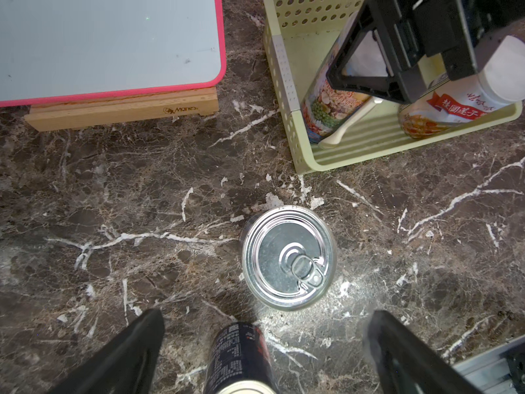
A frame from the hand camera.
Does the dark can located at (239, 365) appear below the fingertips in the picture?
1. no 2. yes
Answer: 2
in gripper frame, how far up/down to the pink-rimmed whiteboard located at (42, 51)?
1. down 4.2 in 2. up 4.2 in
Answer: 2
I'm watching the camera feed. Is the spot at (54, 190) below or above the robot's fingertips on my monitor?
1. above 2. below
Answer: 1
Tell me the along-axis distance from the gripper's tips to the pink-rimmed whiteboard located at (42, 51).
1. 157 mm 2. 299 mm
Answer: 1
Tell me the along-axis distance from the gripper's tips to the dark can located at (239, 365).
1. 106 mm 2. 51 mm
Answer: 2
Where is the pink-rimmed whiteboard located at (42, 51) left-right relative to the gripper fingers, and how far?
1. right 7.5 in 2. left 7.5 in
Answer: 2
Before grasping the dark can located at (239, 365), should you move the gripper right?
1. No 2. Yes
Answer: 1
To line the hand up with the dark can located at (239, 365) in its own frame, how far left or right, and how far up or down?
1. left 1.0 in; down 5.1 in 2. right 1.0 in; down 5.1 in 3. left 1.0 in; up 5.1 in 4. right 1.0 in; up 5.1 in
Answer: 1
